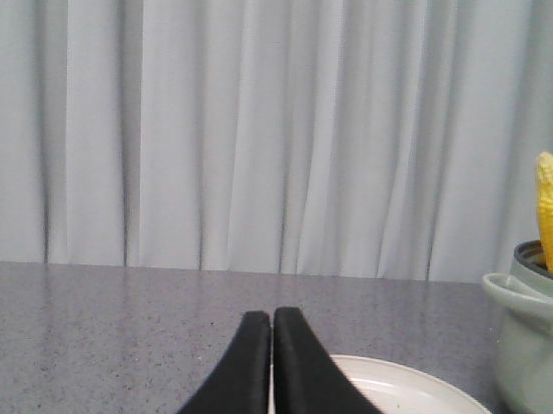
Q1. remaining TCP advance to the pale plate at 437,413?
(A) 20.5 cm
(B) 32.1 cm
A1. (A)

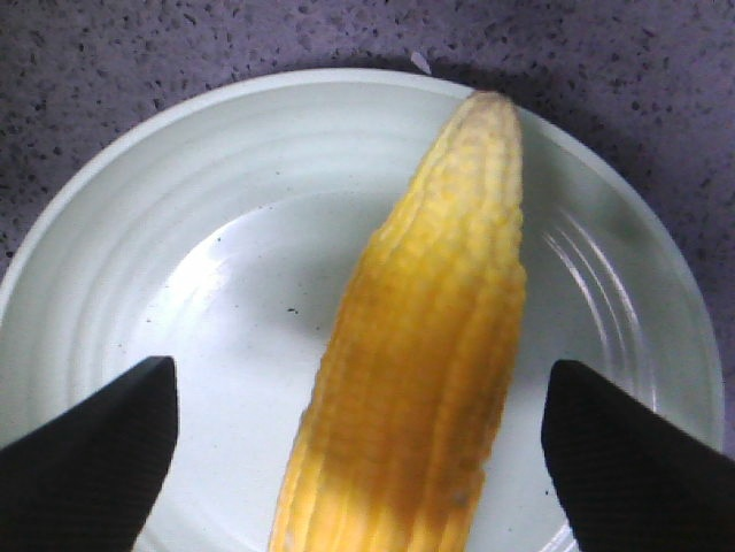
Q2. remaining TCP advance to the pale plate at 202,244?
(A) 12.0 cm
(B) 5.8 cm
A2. (B)

